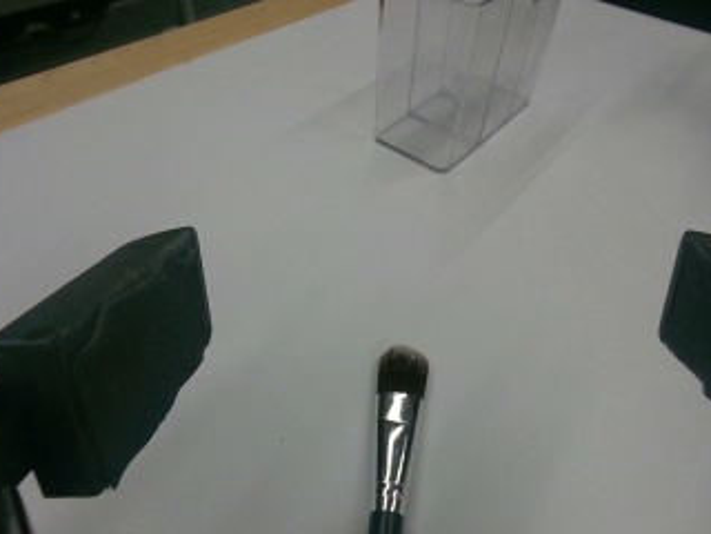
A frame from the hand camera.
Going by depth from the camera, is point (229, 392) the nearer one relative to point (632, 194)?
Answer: yep
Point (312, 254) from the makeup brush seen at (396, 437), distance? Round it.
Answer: 0.11 m
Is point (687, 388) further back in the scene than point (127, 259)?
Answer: yep
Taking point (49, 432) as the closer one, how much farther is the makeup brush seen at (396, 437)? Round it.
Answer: 0.12 m
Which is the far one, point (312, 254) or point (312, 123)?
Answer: point (312, 123)
